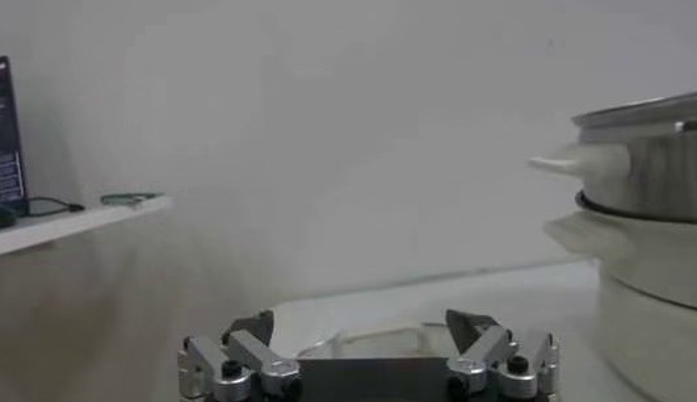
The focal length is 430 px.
the point at (150, 183) depth estimate:
72.9 centimetres
the point at (187, 192) depth estimate:
72.3 centimetres
the point at (380, 38) depth estimate:
65.2 centimetres
the point at (588, 89) depth estimate:
62.6 centimetres
